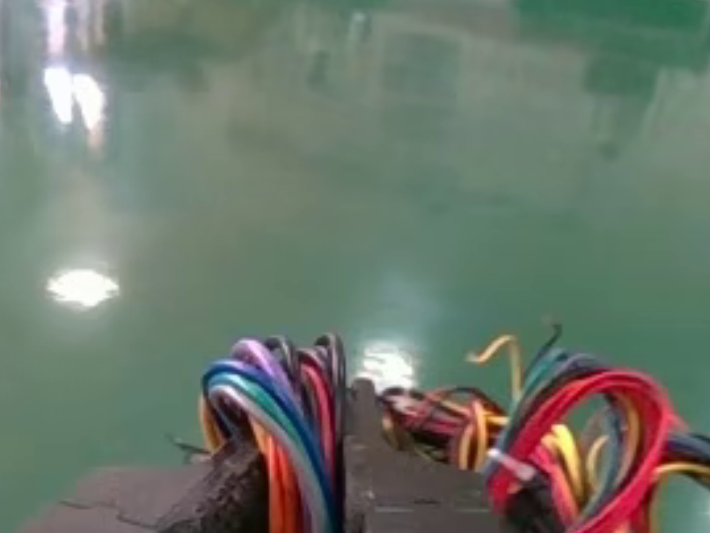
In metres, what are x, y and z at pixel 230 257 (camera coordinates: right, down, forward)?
(-0.291, -0.017, 2.649)

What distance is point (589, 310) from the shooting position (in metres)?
2.594

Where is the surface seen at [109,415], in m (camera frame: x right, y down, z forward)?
(-0.458, 0.277, 2.086)

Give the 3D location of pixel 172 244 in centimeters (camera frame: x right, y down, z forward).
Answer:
(-43.2, -4.9, 269.1)

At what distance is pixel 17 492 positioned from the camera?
1.875 meters

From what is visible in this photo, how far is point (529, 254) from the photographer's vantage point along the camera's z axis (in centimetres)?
280.0

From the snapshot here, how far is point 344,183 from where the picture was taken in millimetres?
3059

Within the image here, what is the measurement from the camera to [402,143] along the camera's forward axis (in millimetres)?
3299

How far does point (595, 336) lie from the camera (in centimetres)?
250.5

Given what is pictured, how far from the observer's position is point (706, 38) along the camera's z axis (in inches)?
171.75

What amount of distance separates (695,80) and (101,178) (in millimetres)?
2038

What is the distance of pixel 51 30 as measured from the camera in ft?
12.864

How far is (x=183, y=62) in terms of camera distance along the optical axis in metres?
3.745
